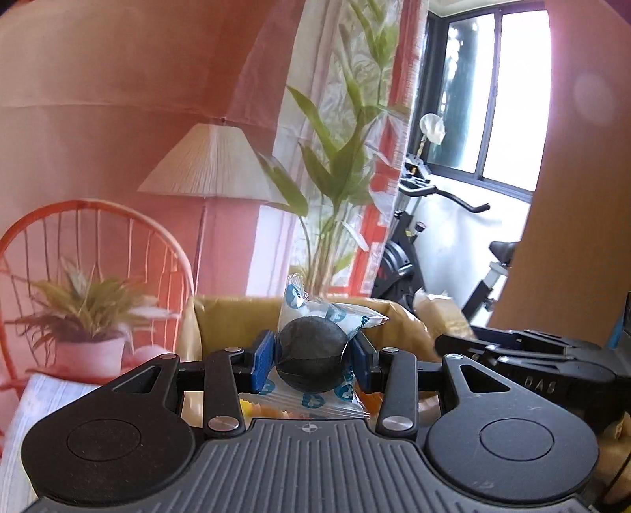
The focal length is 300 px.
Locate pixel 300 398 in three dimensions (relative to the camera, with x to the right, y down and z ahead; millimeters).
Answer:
(-4, 63, 131)

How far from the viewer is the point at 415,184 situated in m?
1.211

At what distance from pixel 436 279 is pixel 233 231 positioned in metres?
1.322

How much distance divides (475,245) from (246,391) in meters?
1.462

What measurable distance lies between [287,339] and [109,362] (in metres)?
0.500

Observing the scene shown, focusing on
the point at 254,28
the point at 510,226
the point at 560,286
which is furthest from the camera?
the point at 510,226

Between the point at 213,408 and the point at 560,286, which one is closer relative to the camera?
the point at 213,408

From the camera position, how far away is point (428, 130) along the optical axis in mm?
1590

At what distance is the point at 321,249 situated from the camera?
651 millimetres

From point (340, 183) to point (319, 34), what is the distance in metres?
0.325

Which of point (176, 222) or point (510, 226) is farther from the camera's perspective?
point (510, 226)

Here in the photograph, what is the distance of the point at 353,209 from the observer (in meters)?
0.665

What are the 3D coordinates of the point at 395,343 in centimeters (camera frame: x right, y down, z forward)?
(12.2, 10.9, 39.6)

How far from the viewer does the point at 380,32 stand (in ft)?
1.663

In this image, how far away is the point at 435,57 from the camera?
1.547 meters

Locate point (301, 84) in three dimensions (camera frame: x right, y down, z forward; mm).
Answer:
(-14, -333, 467)

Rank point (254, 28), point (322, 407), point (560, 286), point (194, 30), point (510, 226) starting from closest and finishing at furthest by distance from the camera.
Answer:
point (322, 407)
point (194, 30)
point (254, 28)
point (560, 286)
point (510, 226)

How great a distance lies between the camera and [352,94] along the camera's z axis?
541 millimetres

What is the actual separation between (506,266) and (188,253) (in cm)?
95.3

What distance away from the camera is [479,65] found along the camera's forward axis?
4.298 feet

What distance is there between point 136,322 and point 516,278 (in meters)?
0.795

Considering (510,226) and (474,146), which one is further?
(474,146)

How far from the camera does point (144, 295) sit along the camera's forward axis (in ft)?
1.494
